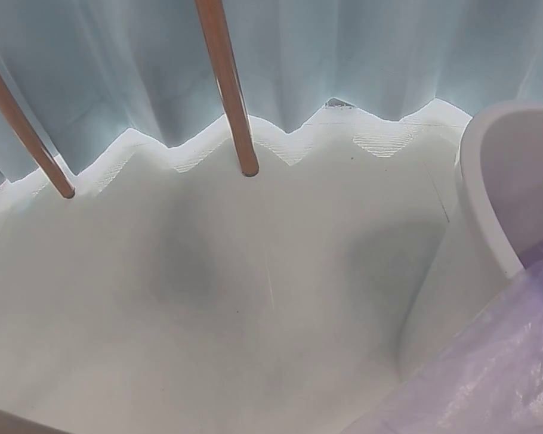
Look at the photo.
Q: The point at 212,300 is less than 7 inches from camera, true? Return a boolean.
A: False
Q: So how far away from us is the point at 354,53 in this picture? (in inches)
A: 20.0 inches
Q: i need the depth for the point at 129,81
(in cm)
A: 50.2 centimetres
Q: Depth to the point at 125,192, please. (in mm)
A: 555 millimetres
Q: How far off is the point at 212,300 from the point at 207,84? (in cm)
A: 37.3 centimetres
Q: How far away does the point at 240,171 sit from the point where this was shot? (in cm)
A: 54.1 centimetres
